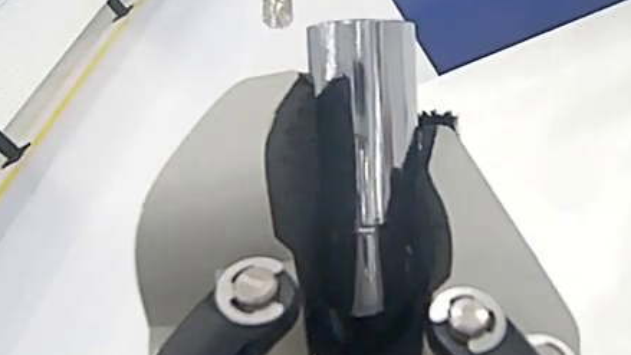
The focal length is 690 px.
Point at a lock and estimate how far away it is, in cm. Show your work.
Location: (360, 84)
Opposite edges: (360, 19), (374, 314)
Apparent size = √((374 - 360)² + (314 - 19)²) = 295 px
Real size ≈ 5.0 cm
Distance = focal length · real size / apparent size = 690 · 5.0 / 295 = 11.7 cm
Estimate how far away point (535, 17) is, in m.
0.753
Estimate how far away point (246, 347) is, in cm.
8.2
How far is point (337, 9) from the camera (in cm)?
265.5
